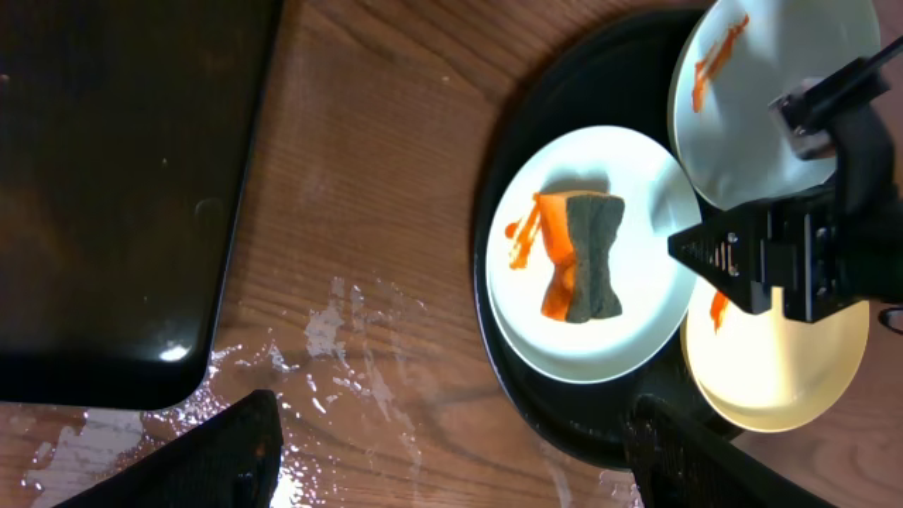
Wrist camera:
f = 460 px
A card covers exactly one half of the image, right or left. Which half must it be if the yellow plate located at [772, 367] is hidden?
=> right
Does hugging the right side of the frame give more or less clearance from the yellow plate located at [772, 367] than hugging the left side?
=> less
